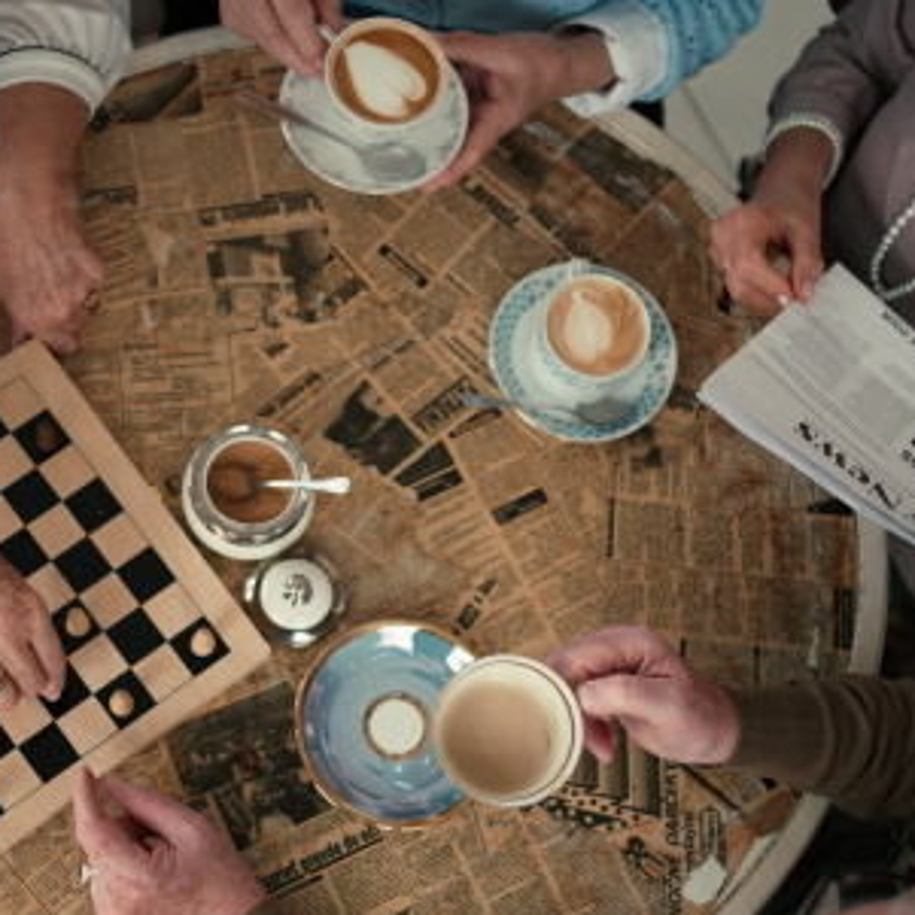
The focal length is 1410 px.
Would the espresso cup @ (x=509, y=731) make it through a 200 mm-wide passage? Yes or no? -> yes
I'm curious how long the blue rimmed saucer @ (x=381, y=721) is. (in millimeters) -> 146 mm
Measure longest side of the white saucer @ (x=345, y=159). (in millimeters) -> 144 mm
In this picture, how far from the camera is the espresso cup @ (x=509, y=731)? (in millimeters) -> 990 mm
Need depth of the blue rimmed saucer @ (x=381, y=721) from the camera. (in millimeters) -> 1038 mm
